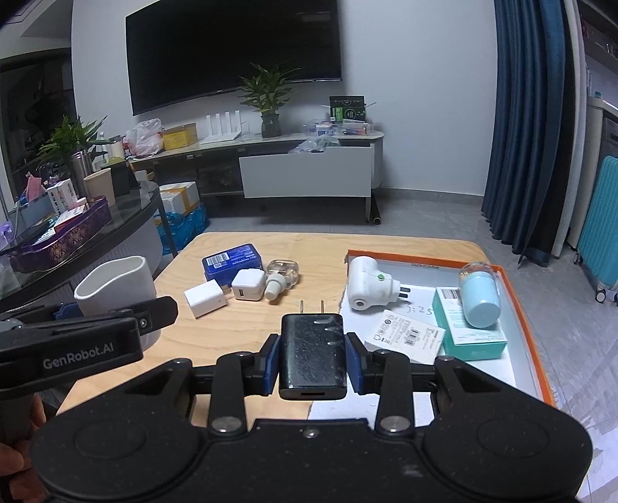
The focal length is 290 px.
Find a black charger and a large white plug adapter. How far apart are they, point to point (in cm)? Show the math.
Black charger: pixel (312, 353), depth ~ 12.7 cm
Large white plug adapter: pixel (370, 287), depth ~ 34.3 cm
Offset across the image ~ 7.3 cm
Depth offset = 34.3 - 12.7 = 21.6 cm
Total distance = sqrt(offset across the image**2 + depth offset**2) = sqrt(7.3**2 + 21.6**2) = 22.8 cm
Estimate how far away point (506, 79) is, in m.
0.971
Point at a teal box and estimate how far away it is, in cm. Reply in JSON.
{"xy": [466, 343], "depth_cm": 26.9}
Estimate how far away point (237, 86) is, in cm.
137.0
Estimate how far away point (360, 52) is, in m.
1.242
